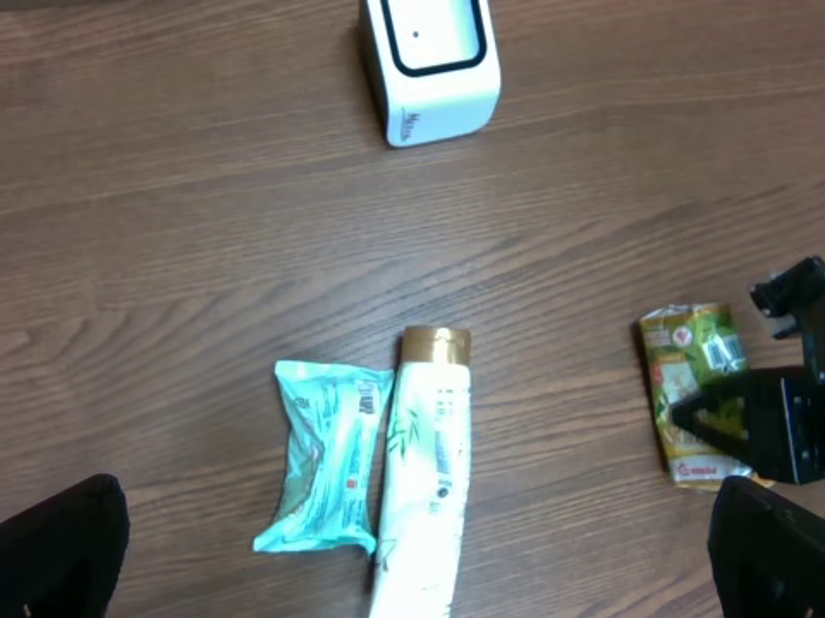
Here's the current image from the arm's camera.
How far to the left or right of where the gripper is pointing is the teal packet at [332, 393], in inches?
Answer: left 2.1
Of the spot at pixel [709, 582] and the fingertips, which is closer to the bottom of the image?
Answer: the spot at pixel [709, 582]
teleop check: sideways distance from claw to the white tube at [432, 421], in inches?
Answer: right 0.6
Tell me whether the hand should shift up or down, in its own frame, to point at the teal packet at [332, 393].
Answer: down
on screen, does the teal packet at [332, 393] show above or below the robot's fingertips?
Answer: above
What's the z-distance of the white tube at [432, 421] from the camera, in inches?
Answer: 14.5
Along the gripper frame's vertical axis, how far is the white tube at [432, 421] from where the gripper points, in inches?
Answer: down 6.1
